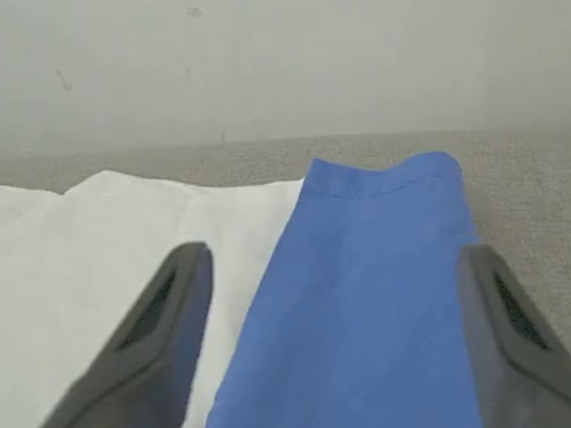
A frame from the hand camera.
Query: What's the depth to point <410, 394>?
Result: 21.6 cm.
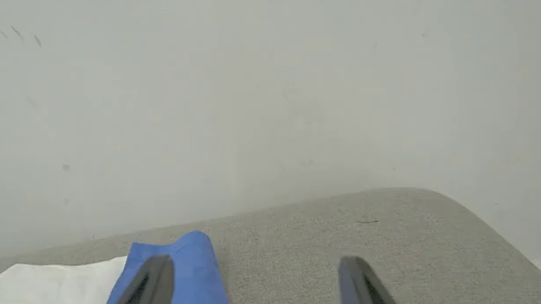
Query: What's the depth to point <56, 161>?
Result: 54.2 cm.
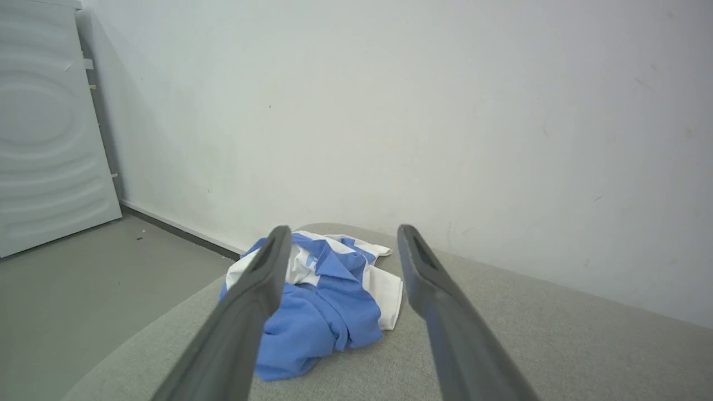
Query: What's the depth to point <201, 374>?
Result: 5.3 cm.
